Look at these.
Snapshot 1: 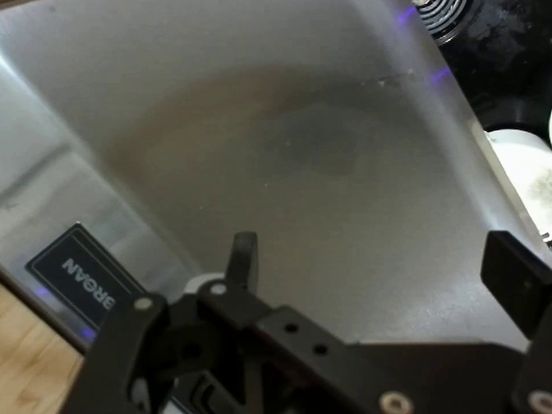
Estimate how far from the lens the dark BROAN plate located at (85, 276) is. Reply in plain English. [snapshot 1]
In camera coordinates, the dark BROAN plate located at (85, 276) has a depth of 19.3 cm.
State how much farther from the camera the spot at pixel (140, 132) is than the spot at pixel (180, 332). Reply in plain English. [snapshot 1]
From the camera, the spot at pixel (140, 132) is more distant than the spot at pixel (180, 332) by 9.2 cm.
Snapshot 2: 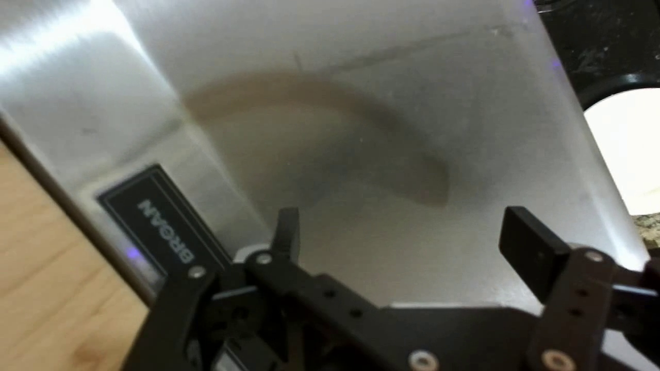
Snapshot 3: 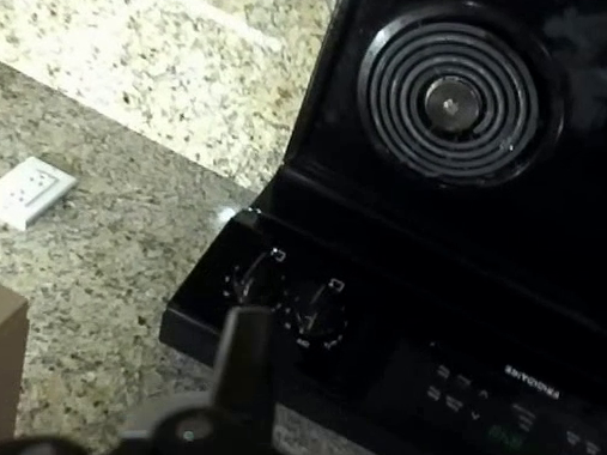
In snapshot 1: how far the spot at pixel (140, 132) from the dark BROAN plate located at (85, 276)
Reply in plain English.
The spot at pixel (140, 132) and the dark BROAN plate located at (85, 276) are 7.0 cm apart.
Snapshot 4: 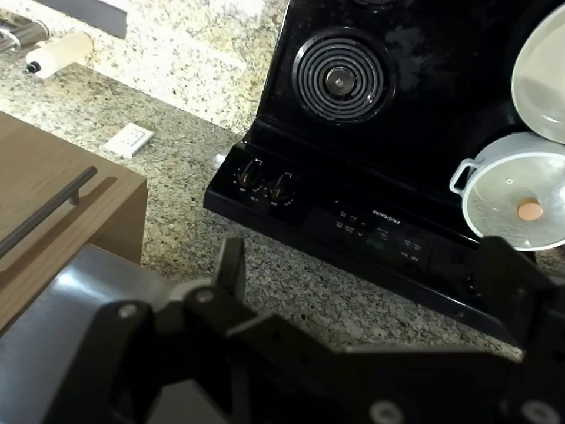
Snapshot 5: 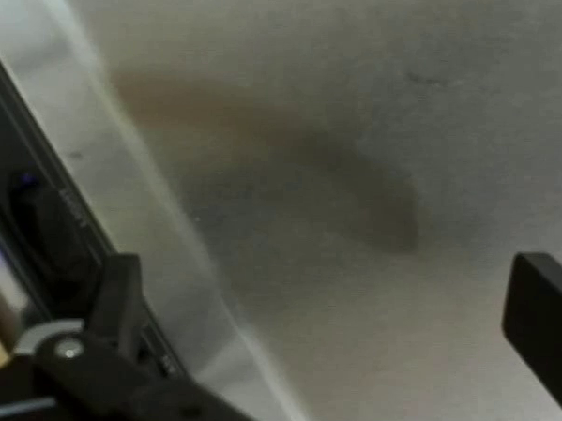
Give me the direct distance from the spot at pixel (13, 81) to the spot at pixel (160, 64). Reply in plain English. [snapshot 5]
The distance of the spot at pixel (13, 81) from the spot at pixel (160, 64) is about 4.0 cm.
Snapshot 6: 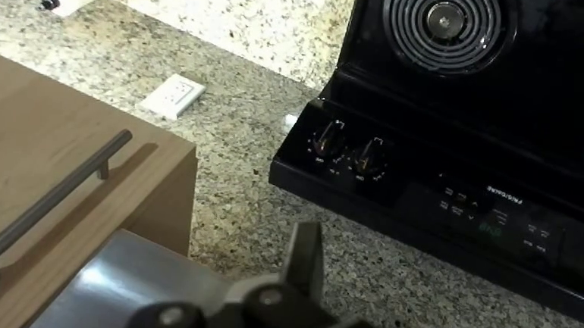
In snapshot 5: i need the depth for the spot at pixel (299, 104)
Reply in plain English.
The camera depth at the spot at pixel (299, 104) is 18.3 cm.
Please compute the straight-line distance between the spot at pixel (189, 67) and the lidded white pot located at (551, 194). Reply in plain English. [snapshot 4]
The distance from the spot at pixel (189, 67) to the lidded white pot located at (551, 194) is 88.9 cm.
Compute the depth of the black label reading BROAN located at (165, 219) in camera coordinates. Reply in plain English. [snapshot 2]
The camera sees the black label reading BROAN located at (165, 219) at a depth of 15.0 cm.
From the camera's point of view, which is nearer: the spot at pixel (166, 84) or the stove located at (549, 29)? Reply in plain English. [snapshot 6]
The nearer to the camera, of the spot at pixel (166, 84) and the stove located at (549, 29), is the stove located at (549, 29).
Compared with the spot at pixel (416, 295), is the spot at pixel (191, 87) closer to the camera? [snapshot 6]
No.
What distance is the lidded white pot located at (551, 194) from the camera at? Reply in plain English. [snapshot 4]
The distance between the lens and the lidded white pot located at (551, 194) is 86.9 cm.
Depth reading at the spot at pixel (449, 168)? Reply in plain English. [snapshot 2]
Along the camera's viewing axis, the spot at pixel (449, 168) is 17.7 cm out.
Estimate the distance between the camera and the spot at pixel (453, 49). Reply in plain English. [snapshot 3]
The camera is separated from the spot at pixel (453, 49) by 94.5 cm.
